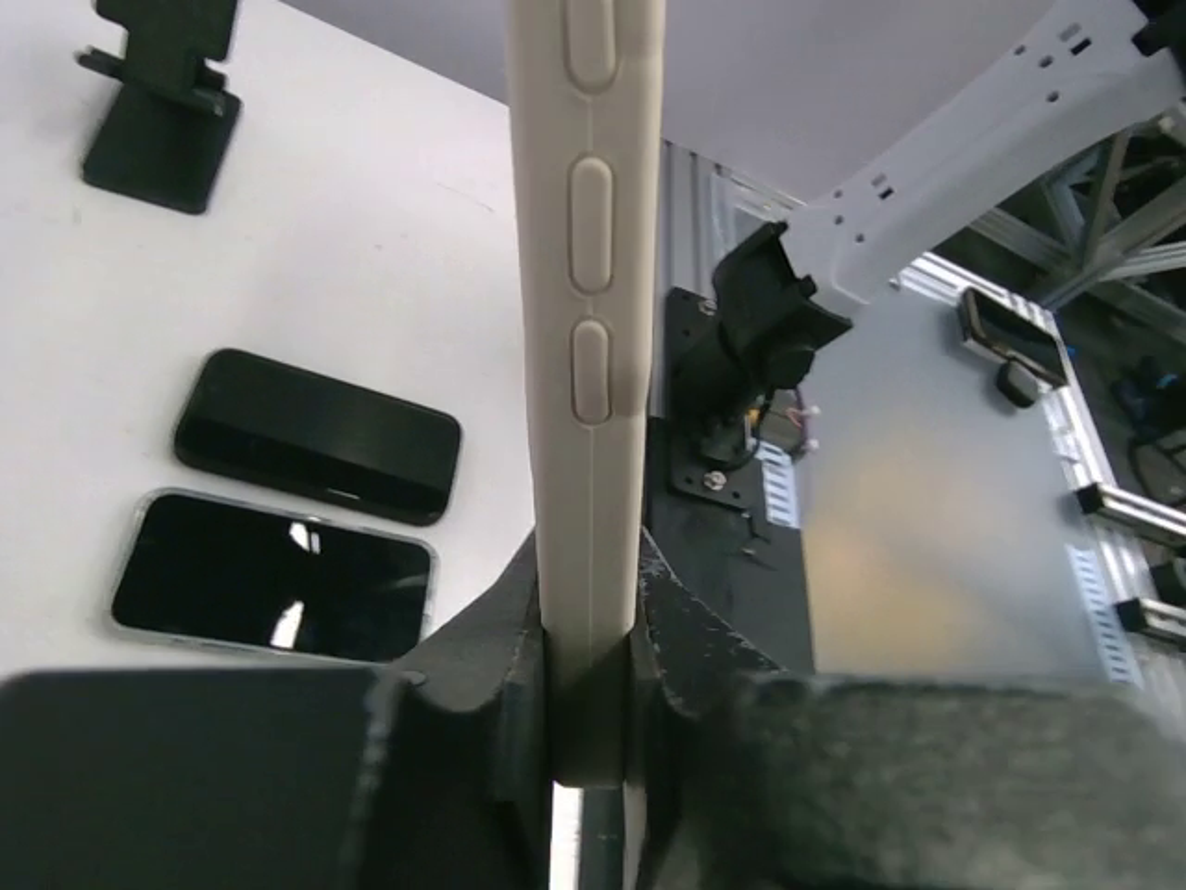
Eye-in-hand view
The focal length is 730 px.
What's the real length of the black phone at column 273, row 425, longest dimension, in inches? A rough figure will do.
6 in
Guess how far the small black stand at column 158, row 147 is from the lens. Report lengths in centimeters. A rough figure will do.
46 cm
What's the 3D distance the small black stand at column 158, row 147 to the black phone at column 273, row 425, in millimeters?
211 mm
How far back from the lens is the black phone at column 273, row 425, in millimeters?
402 mm
